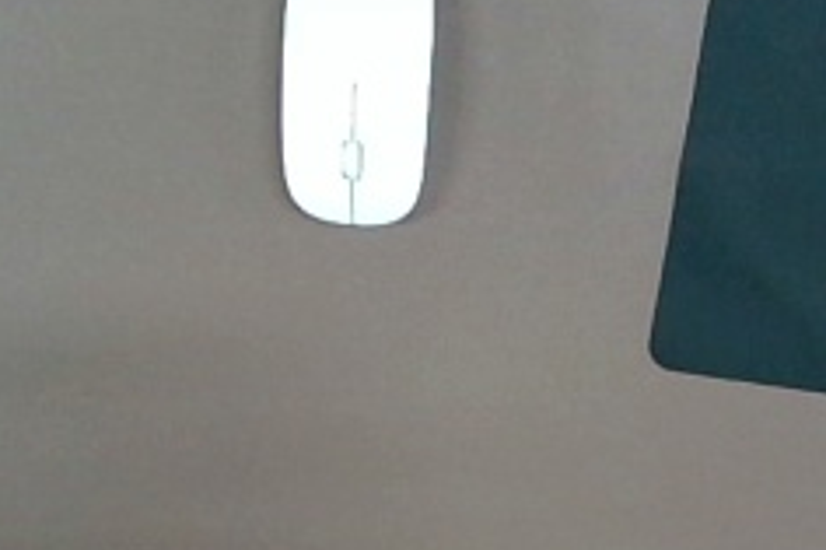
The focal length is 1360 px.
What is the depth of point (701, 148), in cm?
55.6
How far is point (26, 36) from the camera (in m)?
0.544
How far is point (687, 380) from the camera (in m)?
0.584
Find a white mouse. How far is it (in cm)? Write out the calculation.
Location: (358, 8)
Edges: (285, 75), (429, 81)
Apparent span = sqrt((429 - 285)^2 + (81 - 75)^2) = 144 px
Physical span: about 5.6 cm
Depth = focal length * physical span / apparent span = 1360 * 5.6 / 144 = 52.9 cm
